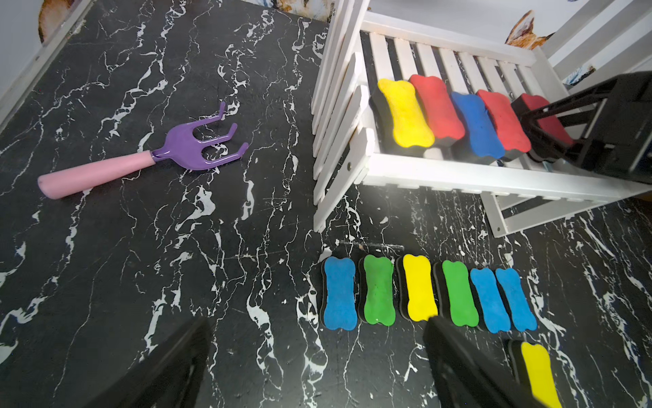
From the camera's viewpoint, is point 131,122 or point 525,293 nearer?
point 131,122

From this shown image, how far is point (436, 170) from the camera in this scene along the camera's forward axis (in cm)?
18.1

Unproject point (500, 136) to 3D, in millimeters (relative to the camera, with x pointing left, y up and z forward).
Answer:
(-163, 53, 205)

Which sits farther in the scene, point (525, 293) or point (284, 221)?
point (525, 293)

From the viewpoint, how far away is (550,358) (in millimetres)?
295

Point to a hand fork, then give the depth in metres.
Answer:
[148, 157], 0.273 metres

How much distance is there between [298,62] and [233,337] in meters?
0.41

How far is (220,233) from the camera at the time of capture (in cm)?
26.9

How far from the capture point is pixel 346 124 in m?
0.18

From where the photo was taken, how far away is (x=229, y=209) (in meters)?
0.28

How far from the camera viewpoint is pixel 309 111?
373 millimetres

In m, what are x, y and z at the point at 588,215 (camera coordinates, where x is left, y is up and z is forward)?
(-0.489, -0.028, 0.412)

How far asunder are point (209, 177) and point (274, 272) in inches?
5.55

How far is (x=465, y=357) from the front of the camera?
2.89 inches

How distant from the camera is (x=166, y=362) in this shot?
0.07m

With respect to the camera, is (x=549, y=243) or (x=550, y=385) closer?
(x=550, y=385)

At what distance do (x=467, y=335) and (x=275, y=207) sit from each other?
28.4 cm

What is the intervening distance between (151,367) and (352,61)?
199 millimetres
